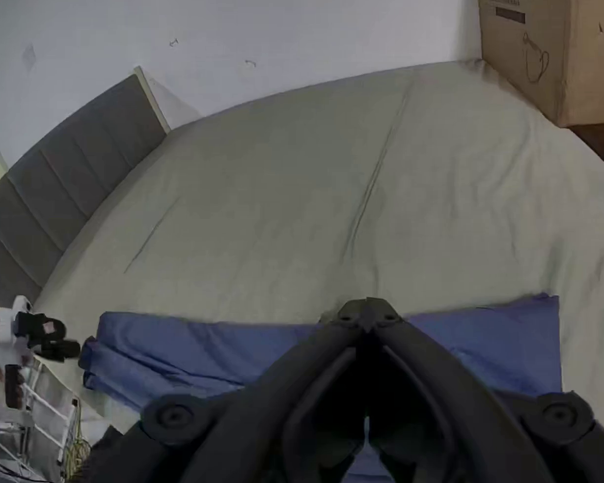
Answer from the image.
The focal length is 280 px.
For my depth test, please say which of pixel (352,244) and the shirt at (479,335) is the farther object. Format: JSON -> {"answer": "pixel (352,244)"}
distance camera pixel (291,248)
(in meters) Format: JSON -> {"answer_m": 0.424}
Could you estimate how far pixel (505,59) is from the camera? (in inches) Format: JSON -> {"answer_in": 21.1}
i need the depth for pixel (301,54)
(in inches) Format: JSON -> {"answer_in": 36.0}
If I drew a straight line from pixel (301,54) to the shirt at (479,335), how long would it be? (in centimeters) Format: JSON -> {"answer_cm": 107.8}
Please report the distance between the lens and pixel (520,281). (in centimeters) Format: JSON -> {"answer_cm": 25.1}
